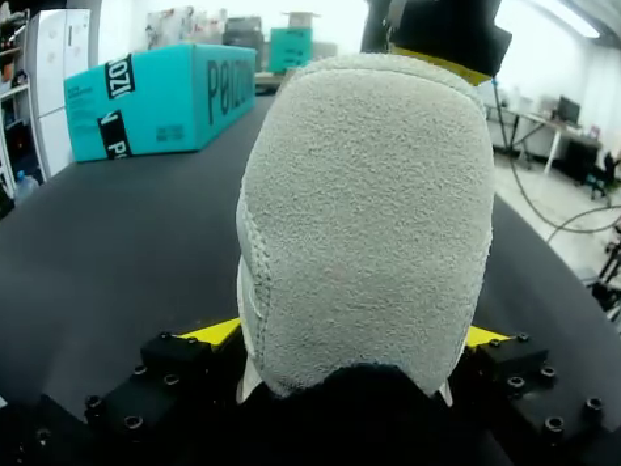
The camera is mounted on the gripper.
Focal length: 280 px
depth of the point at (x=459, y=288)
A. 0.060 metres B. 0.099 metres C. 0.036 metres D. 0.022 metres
A

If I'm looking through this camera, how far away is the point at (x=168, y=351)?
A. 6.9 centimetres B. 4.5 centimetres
A

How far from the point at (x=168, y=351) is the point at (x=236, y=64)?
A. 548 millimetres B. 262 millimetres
A

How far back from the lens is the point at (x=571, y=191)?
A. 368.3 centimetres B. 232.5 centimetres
B

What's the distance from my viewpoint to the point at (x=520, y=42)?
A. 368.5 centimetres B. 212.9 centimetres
B

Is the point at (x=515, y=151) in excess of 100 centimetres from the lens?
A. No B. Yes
B

